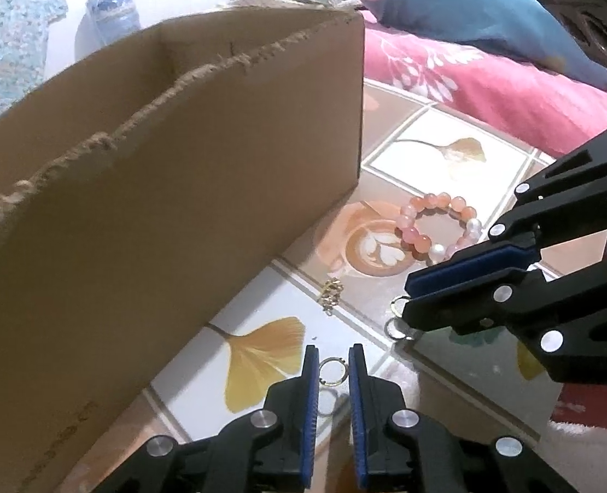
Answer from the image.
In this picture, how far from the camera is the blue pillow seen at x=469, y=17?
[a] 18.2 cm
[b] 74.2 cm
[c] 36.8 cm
[c]
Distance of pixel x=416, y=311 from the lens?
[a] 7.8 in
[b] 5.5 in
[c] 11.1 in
[b]
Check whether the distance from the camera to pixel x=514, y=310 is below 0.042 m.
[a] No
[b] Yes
[a]
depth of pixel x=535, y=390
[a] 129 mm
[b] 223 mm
[a]
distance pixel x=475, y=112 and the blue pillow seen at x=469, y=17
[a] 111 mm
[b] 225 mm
[b]
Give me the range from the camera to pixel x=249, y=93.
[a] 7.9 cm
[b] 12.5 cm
[b]
